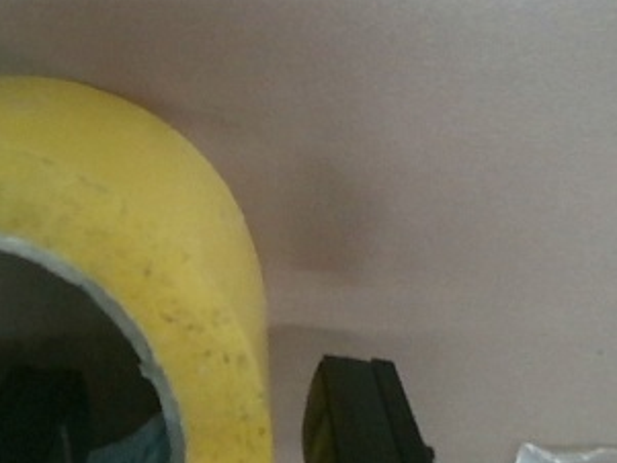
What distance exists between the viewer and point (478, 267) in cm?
18.4

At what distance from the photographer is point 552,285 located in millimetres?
186

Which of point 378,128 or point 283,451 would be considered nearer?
point 378,128

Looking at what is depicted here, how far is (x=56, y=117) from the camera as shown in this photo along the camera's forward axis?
139 mm

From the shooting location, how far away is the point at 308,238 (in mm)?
179

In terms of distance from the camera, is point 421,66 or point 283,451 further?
point 283,451

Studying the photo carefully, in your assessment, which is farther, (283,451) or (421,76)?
(283,451)

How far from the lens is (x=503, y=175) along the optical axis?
17.6cm

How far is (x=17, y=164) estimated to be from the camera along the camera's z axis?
12.0 centimetres

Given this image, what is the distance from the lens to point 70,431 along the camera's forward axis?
0.131 meters

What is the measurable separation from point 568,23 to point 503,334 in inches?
2.84

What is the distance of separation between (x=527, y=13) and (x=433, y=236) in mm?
52

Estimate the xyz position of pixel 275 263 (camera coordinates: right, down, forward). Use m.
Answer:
(-0.008, 0.007, 0.180)

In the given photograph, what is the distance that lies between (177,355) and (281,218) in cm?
5.2

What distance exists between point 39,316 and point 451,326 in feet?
0.312

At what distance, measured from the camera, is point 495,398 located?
197 millimetres

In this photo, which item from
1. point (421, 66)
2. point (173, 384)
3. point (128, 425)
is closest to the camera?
point (173, 384)

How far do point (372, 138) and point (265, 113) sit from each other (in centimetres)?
2.3

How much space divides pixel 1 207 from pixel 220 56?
0.060 metres

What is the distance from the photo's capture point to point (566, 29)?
164 millimetres

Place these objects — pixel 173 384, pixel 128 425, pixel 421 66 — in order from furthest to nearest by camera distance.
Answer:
pixel 128 425 → pixel 421 66 → pixel 173 384

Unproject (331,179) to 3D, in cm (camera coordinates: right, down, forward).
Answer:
(0.5, -1.2, 17.4)

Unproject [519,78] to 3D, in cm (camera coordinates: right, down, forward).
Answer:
(4.4, -3.2, 16.8)
